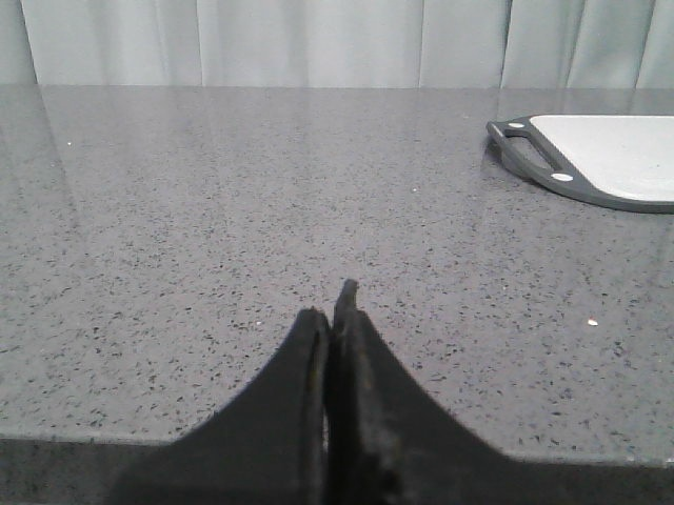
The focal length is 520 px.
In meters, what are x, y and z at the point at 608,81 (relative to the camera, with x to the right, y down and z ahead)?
(0.380, -0.208, 0.733)

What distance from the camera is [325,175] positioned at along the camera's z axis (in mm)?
430

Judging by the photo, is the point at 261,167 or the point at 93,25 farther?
the point at 93,25

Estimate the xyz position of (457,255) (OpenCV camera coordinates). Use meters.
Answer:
(0.071, 0.015, 0.306)

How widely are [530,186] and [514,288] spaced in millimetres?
154

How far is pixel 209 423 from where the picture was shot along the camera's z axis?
0.07 metres

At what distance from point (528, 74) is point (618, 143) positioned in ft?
0.94

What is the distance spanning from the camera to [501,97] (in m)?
0.68

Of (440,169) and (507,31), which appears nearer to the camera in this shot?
(440,169)

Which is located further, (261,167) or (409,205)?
(261,167)

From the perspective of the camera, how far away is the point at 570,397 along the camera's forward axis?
0.20m

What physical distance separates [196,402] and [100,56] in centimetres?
69.7

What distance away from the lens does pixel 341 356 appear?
0.11m

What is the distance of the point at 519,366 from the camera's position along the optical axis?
0.720 ft

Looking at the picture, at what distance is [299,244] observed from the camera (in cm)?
31.9

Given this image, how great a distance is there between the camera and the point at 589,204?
0.37 m

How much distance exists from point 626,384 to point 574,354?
0.075 feet

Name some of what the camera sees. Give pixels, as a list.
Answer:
- cut-out (527, 146)
